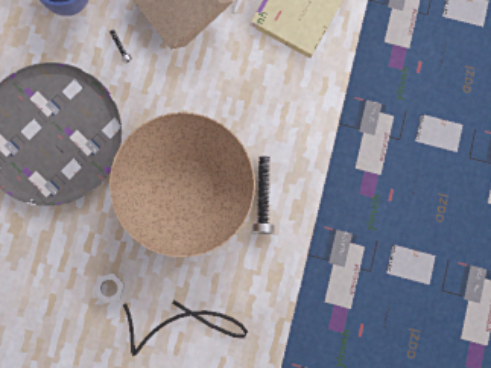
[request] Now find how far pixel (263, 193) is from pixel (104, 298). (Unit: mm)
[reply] ~231 mm.
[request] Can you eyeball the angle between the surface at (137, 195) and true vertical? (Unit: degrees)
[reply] ~45°.
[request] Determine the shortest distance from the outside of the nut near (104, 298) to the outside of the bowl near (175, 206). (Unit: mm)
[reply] ~61 mm.
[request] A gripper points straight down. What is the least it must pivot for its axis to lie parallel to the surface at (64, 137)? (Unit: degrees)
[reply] ~90°.
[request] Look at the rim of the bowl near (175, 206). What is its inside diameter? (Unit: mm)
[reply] ~165 mm.
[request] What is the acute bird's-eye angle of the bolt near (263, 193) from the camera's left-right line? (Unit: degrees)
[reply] ~88°.
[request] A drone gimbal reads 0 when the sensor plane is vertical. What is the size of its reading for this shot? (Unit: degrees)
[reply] ~83°.
